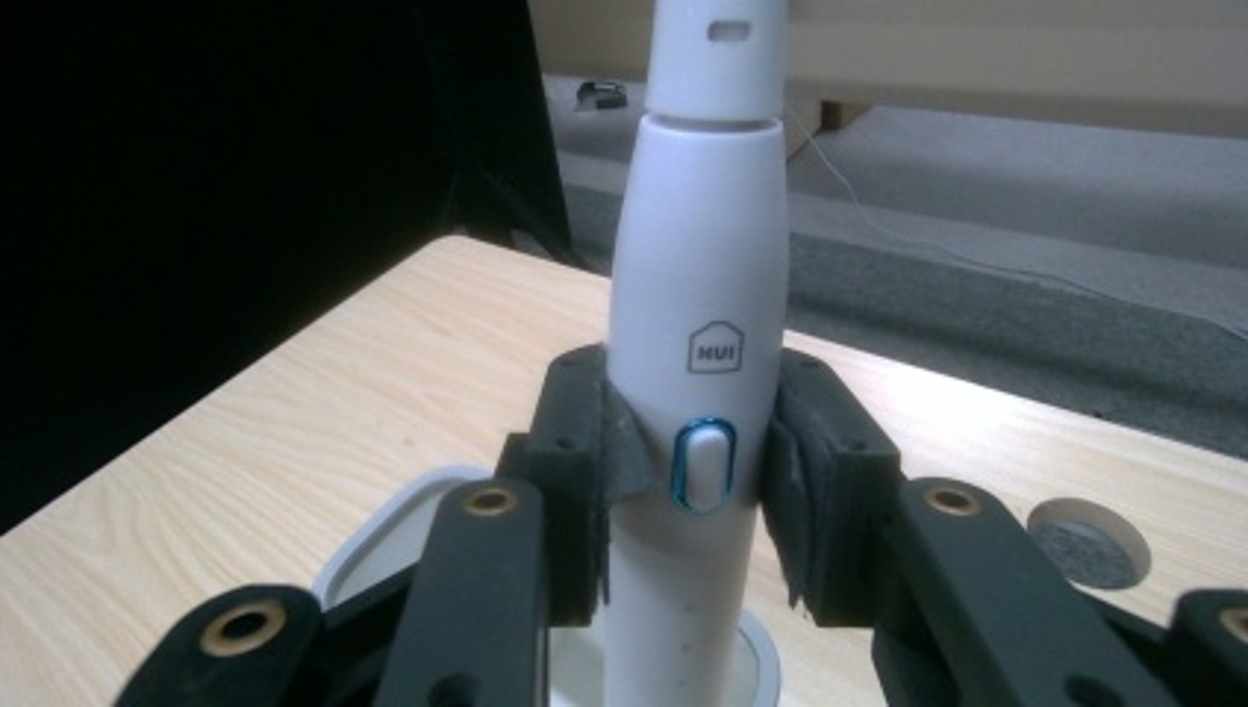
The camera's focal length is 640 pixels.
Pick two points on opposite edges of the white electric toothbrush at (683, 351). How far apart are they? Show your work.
Physical size ≈ 2.4 cm
Endpoints: (607, 346), (778, 359)
Size in the image = √((778 - 607)² + (359 - 346)²) = 171 px
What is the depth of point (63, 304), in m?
0.843
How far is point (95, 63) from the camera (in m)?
0.807
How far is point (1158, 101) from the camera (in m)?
1.177
